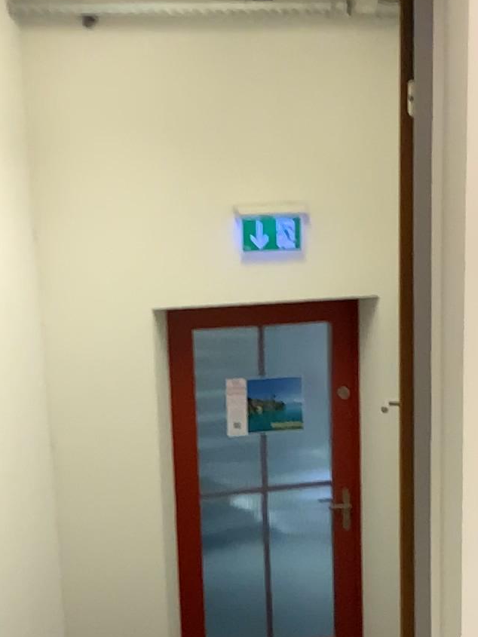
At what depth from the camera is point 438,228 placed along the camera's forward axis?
215 cm

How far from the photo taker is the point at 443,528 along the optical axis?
218 cm

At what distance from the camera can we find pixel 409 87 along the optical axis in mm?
2215

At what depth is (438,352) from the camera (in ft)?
7.16
